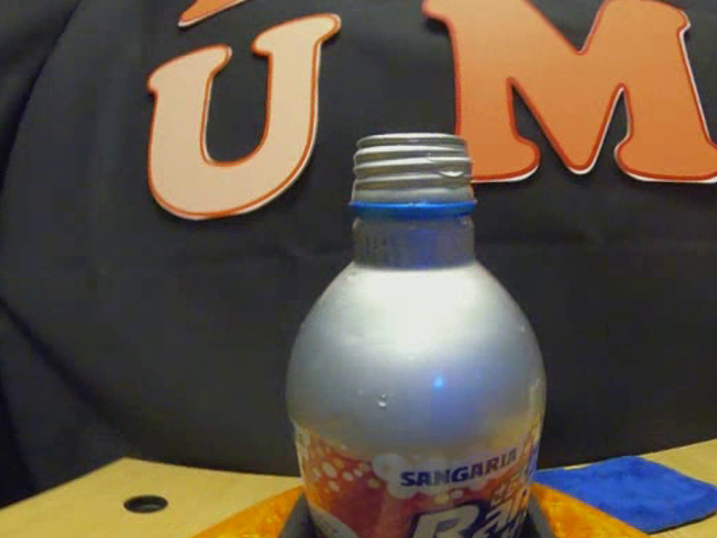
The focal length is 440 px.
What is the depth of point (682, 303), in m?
0.44
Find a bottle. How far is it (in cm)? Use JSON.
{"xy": [417, 363], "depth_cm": 8.6}
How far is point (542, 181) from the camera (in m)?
0.45
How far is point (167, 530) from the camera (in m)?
0.34
